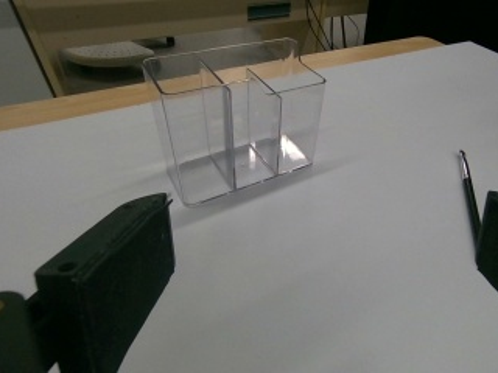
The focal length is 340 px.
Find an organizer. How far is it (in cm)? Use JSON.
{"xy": [237, 94], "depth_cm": 23.2}
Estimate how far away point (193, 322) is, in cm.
20.5
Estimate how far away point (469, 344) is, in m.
0.207
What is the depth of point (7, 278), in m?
0.217
